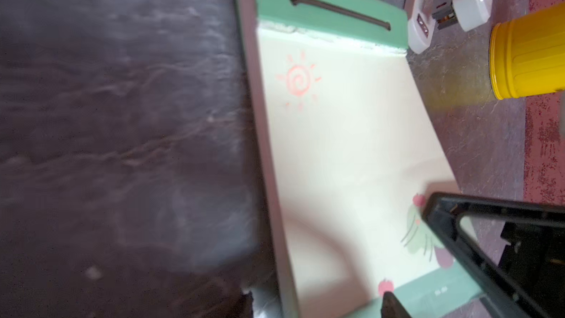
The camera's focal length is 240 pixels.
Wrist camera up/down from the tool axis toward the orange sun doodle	up
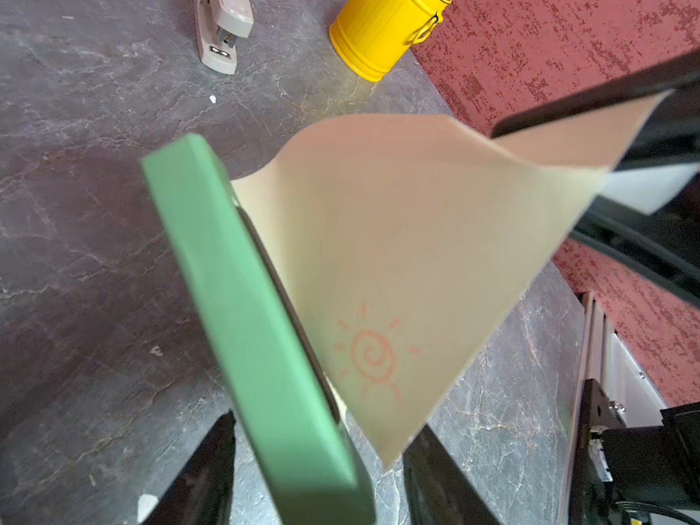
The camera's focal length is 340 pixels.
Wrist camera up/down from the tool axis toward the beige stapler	up
